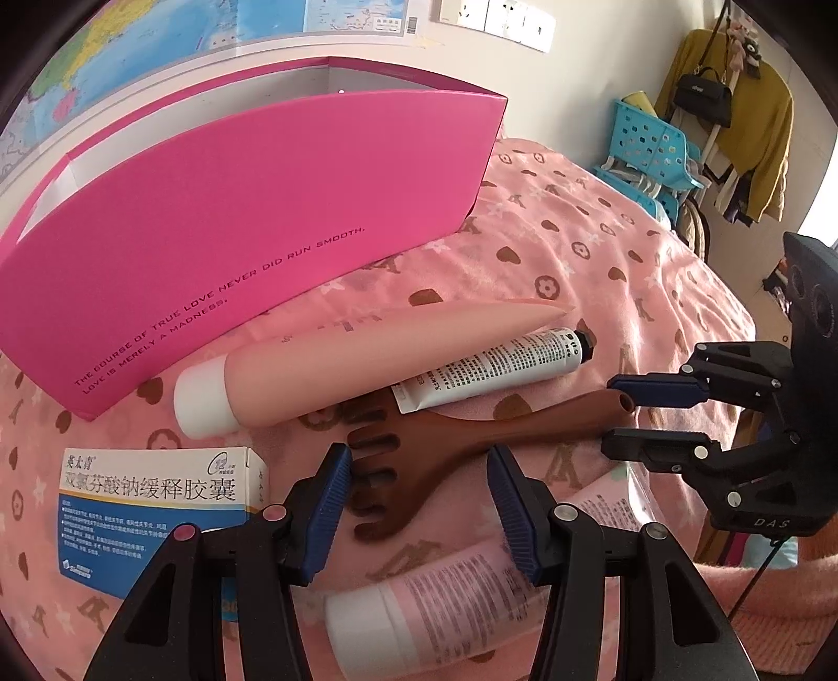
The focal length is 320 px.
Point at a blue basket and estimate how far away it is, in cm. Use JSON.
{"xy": [650, 146], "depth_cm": 50.0}
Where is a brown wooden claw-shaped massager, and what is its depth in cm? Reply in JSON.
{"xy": [472, 435], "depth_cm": 12.4}
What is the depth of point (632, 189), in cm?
60.6
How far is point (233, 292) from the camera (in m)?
0.134
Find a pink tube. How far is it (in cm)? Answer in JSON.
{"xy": [451, 592], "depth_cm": 7.6}
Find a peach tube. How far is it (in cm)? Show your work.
Location: (367, 361)
Edges: (361, 324), (377, 389)
Size in pixels = sqrt((377 - 361)**2 + (389 - 324)**2) = 67 px
True size ~ 2.4 cm
Depth = focal length * true size / size in pixels = 320 * 2.4 / 67 = 11.5 cm
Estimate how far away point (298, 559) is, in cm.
6.3
